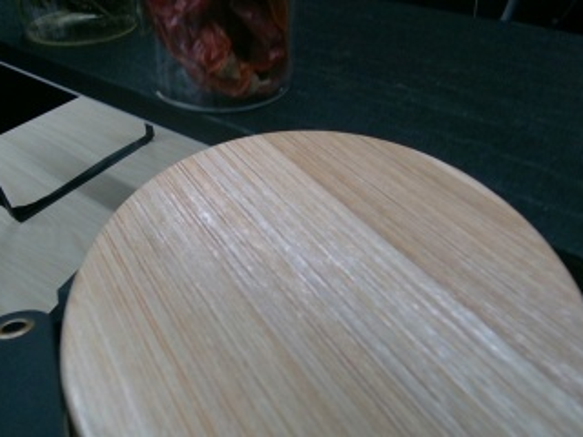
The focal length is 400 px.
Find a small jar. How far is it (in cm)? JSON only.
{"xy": [223, 46], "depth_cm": 14.6}
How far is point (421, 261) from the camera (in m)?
0.070
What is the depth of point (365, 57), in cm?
20.3
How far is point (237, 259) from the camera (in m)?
0.073
